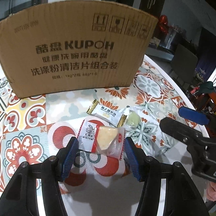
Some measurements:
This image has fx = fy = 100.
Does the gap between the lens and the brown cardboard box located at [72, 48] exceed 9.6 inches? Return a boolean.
false
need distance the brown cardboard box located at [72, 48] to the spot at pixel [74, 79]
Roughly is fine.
Looks like 5 centimeters.
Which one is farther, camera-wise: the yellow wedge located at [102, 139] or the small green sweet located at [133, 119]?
The more distant is the small green sweet.
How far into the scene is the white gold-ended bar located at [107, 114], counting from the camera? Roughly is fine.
Close to 15 centimeters.
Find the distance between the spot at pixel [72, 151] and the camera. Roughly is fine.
The spot at pixel [72, 151] sits about 9 centimeters away.
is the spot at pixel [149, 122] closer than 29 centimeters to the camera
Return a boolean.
true
